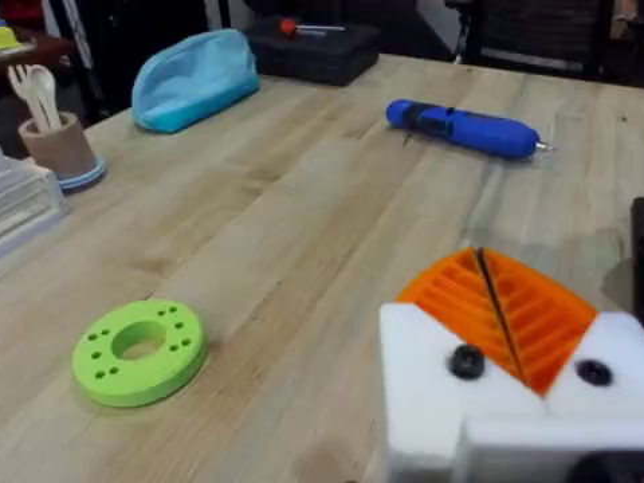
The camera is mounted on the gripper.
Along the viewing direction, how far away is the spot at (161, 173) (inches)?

23.5 in

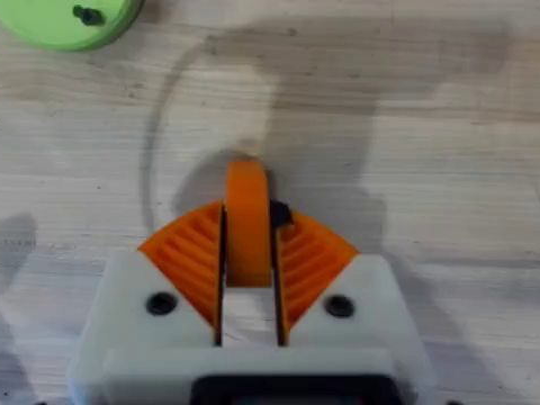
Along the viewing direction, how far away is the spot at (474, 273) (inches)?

10.6 in

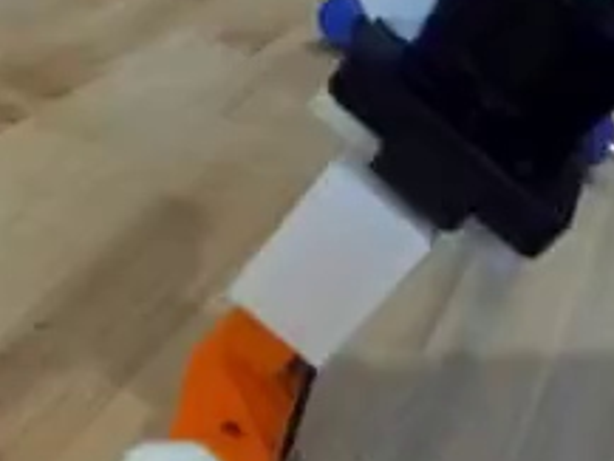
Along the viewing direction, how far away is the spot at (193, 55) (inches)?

24.7 in

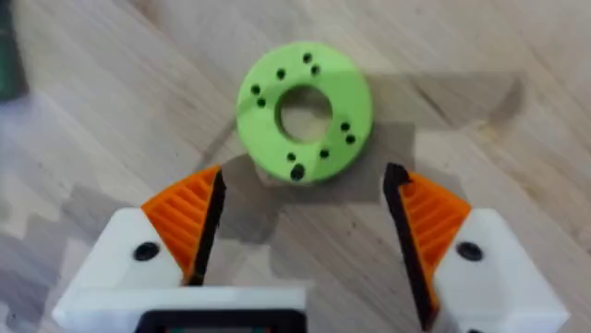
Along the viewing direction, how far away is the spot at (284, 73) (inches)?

8.5 in

